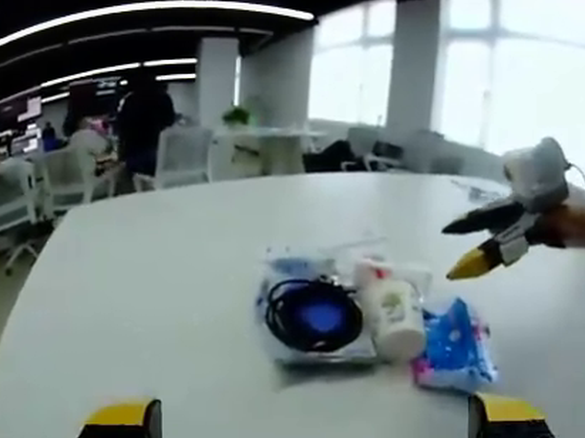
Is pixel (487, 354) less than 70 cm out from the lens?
Yes

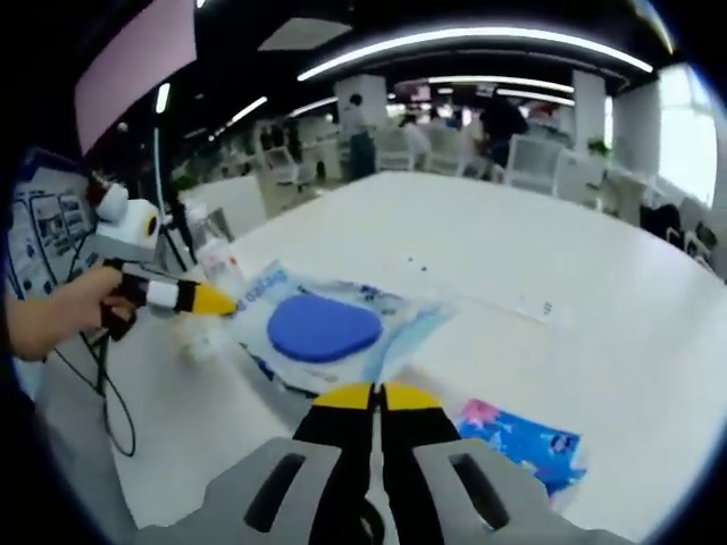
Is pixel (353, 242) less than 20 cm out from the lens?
No

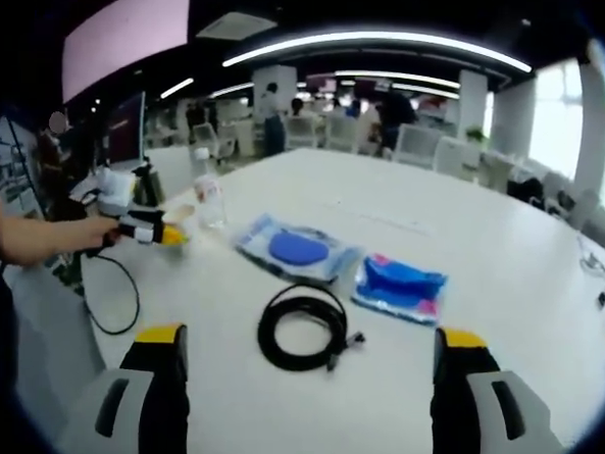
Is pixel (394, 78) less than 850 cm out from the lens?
Yes

